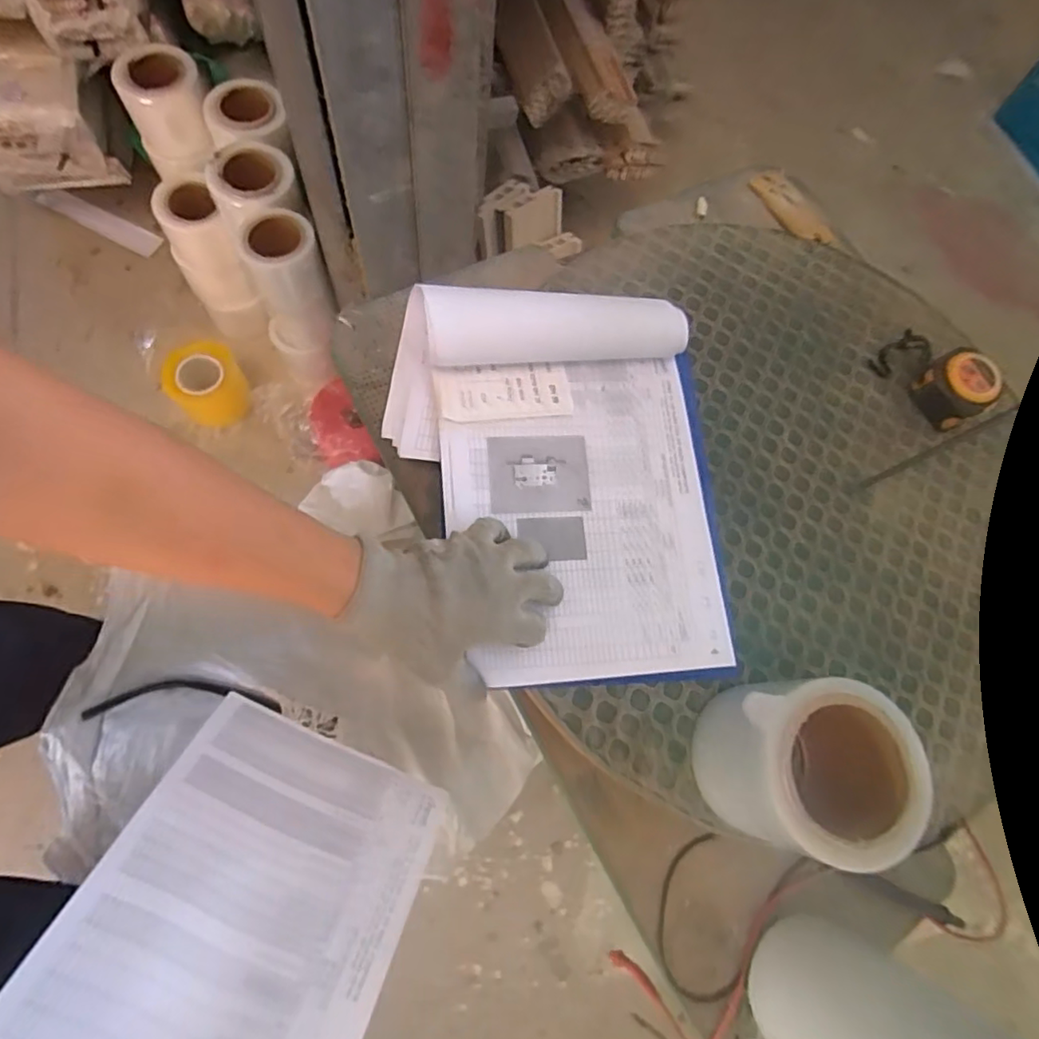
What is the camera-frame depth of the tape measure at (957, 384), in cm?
55.4
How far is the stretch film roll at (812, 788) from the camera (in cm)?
40.5
